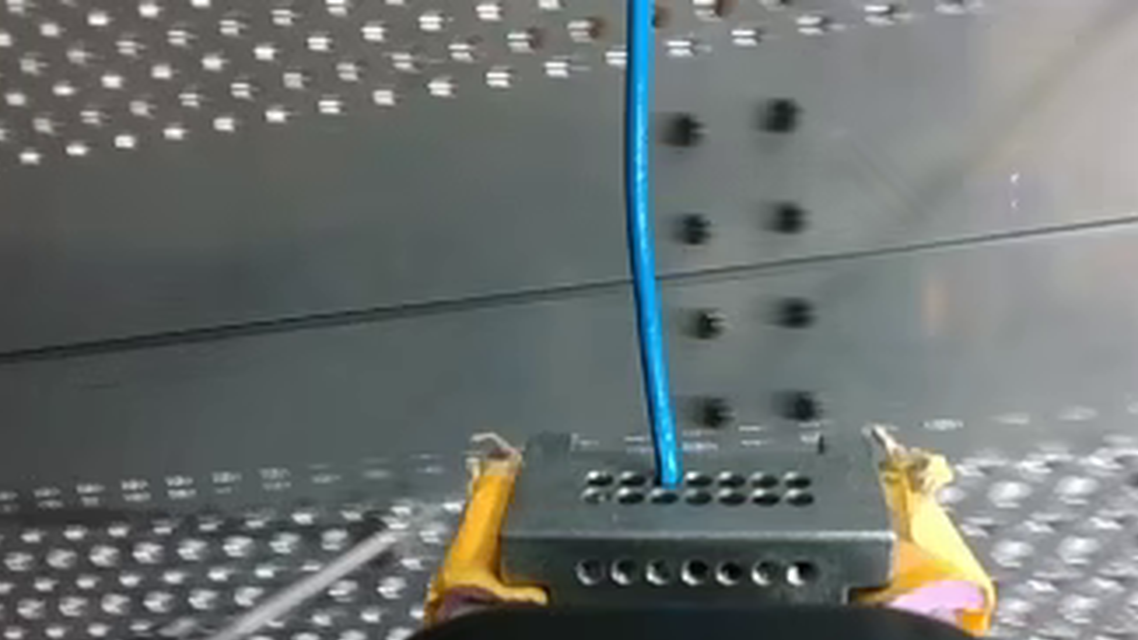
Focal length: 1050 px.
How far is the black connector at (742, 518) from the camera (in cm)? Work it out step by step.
Real size ~ 4.1 cm
Opposite edges: (505, 523), (886, 515)
Size in the image = sqrt((886 - 505)**2 + (523 - 515)**2) = 381 px
Depth = focal length * real size / size in the image = 1050 * 4.1 / 381 = 11.3 cm
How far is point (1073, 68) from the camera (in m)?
0.303
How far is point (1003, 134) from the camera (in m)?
0.311
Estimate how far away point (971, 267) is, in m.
0.321
